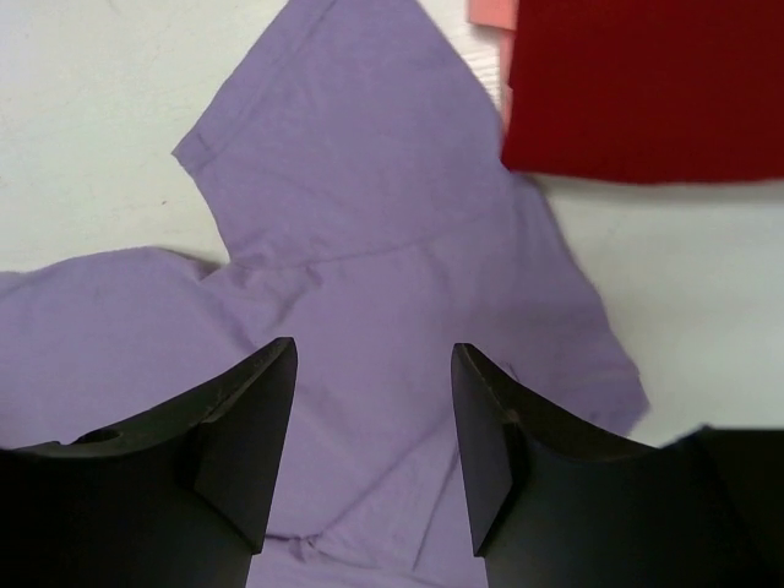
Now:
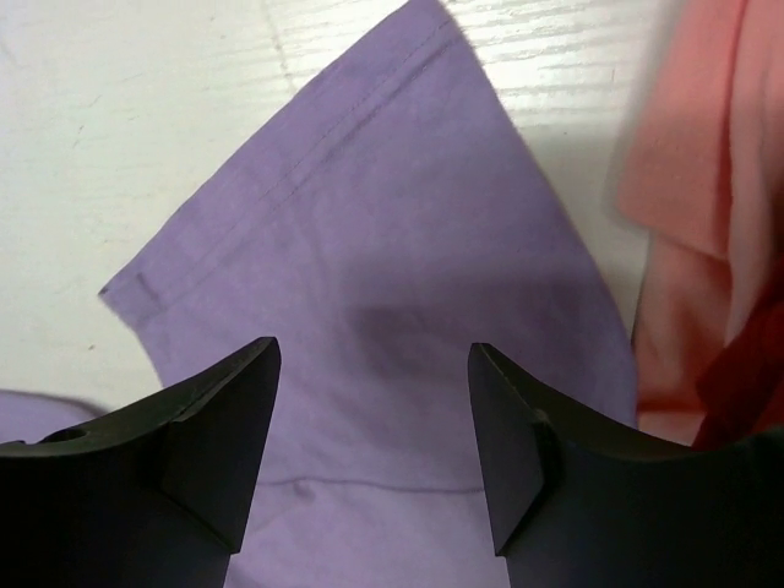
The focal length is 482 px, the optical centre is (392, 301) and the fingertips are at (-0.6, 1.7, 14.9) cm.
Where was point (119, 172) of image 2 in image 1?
[183, 70]
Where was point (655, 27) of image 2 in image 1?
out of view
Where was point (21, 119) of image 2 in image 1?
[119, 48]
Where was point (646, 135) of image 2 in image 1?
out of view
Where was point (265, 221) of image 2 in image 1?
[275, 80]
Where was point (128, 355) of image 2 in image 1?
[189, 199]
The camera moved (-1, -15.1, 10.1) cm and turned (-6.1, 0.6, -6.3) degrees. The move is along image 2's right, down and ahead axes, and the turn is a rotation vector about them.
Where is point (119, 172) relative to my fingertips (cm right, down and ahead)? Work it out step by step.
Match in image 1: (183, 70)
Lens distortion: small
Corrected for the turn = (183, 70) rotated by (6.1, -0.6, 6.3) degrees = (195, -22)
Shift in y = -22 - 172 = -194 px
Pixels from centre = -22 - 301 = -323 px
Depth = (focal length * move down - pixels from centre * move ahead) / shift = (482 * (-15.1) - (-323) * 10.1) / (-194) = (-7278.2 - (-3262.3)) / (-194) = -4015.9 / (-194) = 20.7 cm
Right of the camera: about -11.9 cm
Down from the camera: about -5.6 cm
Offset = (right, down, depth) - fingertips = (-11.9, -5.6, 20.7) - (-0.6, 1.7, 14.9) = (-11.3, -7.3, 5.8) cm
Between the fingers? no
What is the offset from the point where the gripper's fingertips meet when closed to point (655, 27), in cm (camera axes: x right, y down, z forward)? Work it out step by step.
Match in image 1: out of view, so can't triangulate
Depth by eye: about 13.8 cm
Right of the camera: about 7.7 cm
Down from the camera: about -8.0 cm
Offset = (right, down, depth) - fingertips = (7.7, -8.0, 13.8) - (-0.6, 1.7, 14.9) = (8.3, -9.7, -1.1) cm
Between the fingers? no
